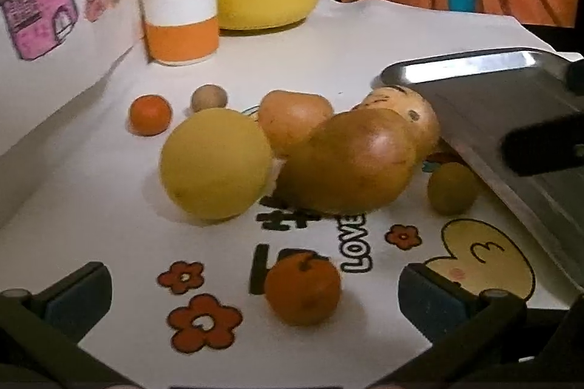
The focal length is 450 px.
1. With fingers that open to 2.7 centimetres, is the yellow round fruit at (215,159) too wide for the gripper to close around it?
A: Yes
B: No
A: Yes
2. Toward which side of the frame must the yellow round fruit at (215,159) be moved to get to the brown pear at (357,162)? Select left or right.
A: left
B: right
B: right
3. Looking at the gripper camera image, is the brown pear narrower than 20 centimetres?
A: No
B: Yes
B: Yes
